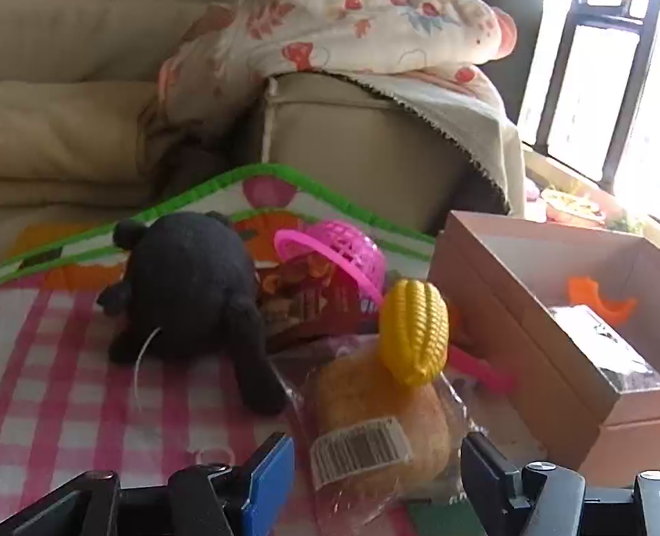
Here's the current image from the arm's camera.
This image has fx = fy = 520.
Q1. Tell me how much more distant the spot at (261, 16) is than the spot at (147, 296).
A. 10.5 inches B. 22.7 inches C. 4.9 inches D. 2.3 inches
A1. A.

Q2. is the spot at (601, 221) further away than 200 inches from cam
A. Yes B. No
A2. B.

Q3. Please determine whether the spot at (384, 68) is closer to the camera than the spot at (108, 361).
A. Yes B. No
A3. B.

